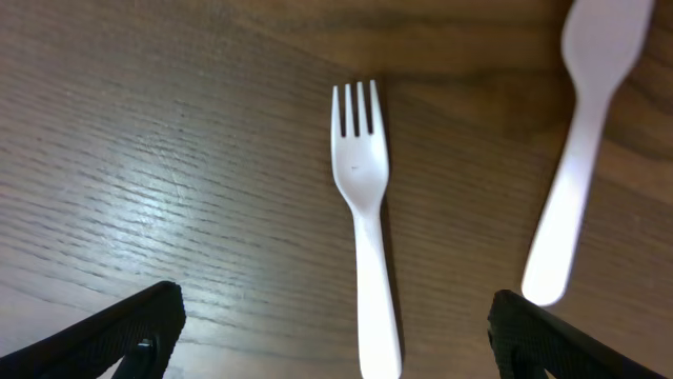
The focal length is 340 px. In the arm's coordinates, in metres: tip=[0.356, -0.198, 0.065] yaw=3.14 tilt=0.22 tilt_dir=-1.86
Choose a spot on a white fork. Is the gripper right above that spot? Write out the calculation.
White fork: pixel (361, 170)
Where the gripper would land: (324, 225)
Error right in the image ≈ 0.017 m
Error up in the image ≈ 0.028 m
Image right, in the arm's axes = (cos(yaw), sin(yaw)) = (cos(3.14), sin(3.14)) = (-1.000, 0.002)
Image up, in the arm's axes = (-sin(yaw), cos(yaw)) = (-0.002, -1.000)
Move = error right · image right + error up · image up = 0.017 · (-1.000, 0.002) + 0.028 · (-0.002, -1.000) = (-0.017, -0.028) m
Goal = tip + move = (0.356, -0.198) + (-0.017, -0.028) = (0.339, -0.226) m
Distance to move = √((-0.017)² + (-0.028)²) = 0.033 m
Lined up (within 0.02 m)? 0.033 ≥ 0.02, so no
